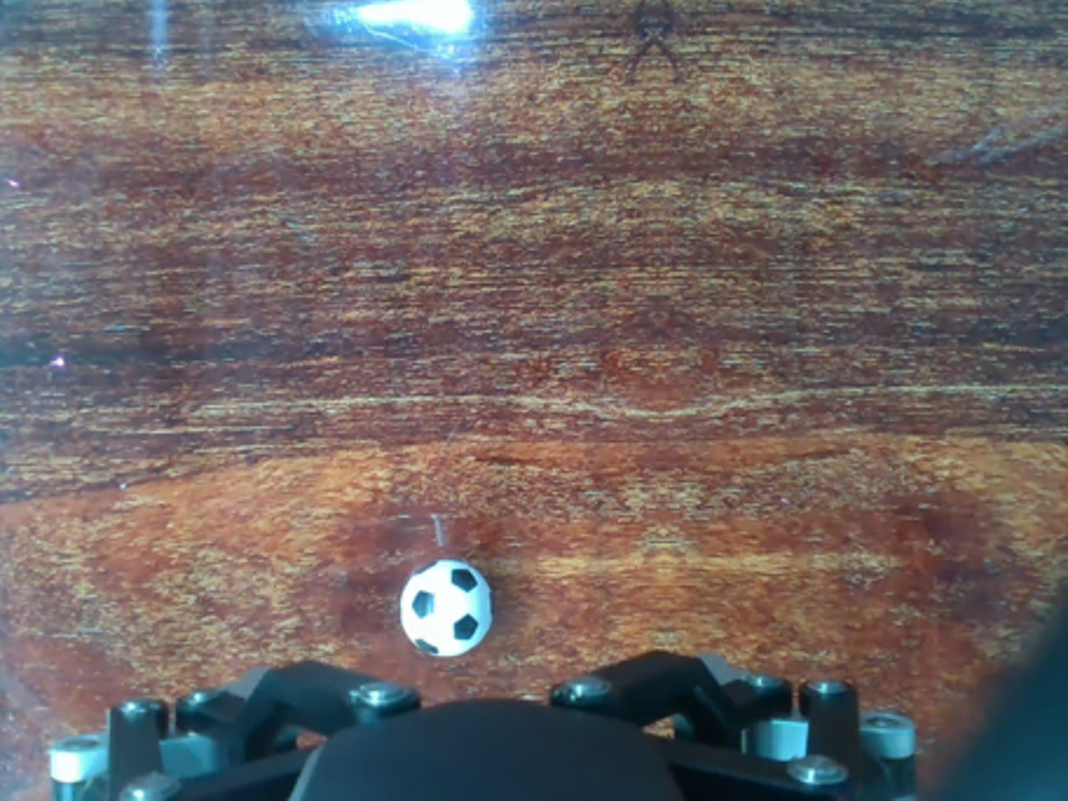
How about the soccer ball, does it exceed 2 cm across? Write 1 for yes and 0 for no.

1

